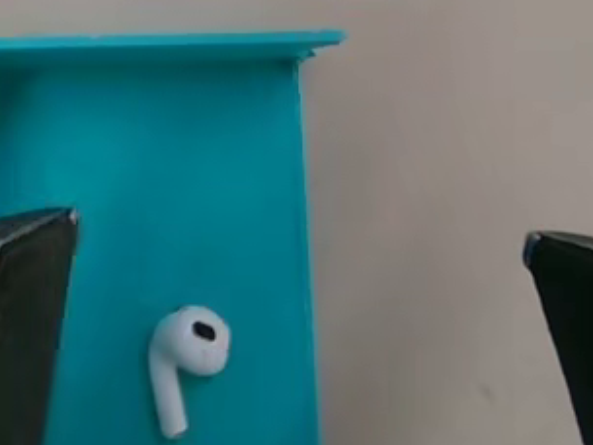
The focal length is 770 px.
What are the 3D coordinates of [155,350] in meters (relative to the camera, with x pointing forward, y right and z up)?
(0.165, -0.031, -0.027)

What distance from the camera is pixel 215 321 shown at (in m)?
0.168

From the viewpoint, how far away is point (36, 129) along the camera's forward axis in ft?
0.485

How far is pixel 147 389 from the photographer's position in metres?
0.168

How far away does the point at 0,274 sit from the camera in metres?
0.072

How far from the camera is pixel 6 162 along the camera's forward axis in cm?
14.5

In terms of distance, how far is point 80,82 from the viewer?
0.152 metres

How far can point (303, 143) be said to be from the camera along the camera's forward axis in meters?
0.177

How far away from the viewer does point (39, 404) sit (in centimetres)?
8.3

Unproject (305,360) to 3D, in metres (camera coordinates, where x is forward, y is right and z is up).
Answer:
(0.181, 0.002, -0.032)

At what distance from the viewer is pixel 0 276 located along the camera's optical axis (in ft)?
0.235

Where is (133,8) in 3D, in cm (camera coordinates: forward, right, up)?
(17.6, -3.8, 5.0)
